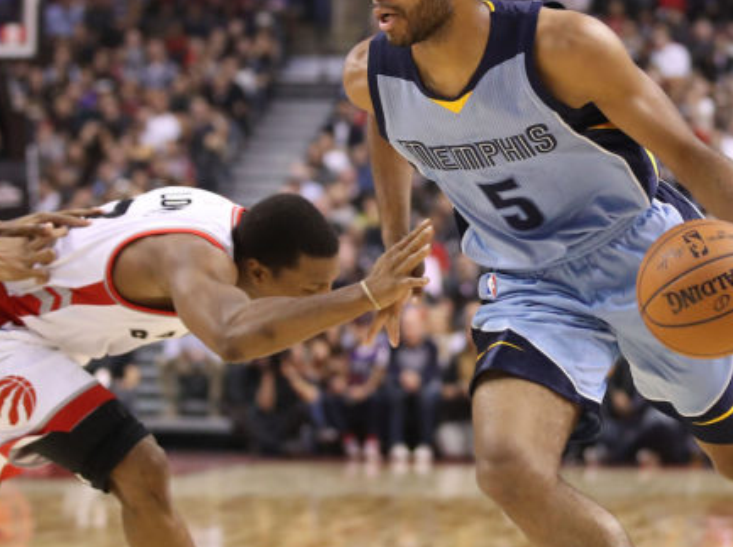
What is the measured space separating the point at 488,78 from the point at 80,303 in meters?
1.25

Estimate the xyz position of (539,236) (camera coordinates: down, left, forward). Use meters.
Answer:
(-0.09, -0.44, 3.95)

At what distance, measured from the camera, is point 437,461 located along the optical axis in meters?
12.5

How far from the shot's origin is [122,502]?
404 centimetres

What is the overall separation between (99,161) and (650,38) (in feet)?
19.1

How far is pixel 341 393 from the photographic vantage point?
1290 cm

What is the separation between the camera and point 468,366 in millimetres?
12399

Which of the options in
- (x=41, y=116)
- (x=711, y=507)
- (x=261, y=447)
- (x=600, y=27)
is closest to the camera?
(x=600, y=27)

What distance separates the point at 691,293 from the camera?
336 cm

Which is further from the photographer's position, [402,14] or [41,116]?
[41,116]

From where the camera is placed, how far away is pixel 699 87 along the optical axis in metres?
14.8

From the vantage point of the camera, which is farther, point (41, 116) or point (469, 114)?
point (41, 116)

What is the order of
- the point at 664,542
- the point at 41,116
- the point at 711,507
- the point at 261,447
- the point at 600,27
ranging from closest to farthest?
the point at 600,27
the point at 664,542
the point at 711,507
the point at 261,447
the point at 41,116

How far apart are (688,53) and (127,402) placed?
692cm

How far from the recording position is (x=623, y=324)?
3856 mm

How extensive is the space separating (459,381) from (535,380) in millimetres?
8749

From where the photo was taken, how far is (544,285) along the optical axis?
12.9 ft

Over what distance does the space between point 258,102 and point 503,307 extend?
46.2ft

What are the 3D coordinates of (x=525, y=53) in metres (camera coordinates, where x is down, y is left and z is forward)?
(-0.53, -0.38, 3.73)

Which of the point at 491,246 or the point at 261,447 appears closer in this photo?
the point at 491,246

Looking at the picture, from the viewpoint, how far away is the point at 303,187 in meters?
15.2

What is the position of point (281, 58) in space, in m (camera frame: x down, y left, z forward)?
(-2.62, 1.03, 19.03)

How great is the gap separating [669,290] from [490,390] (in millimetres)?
523
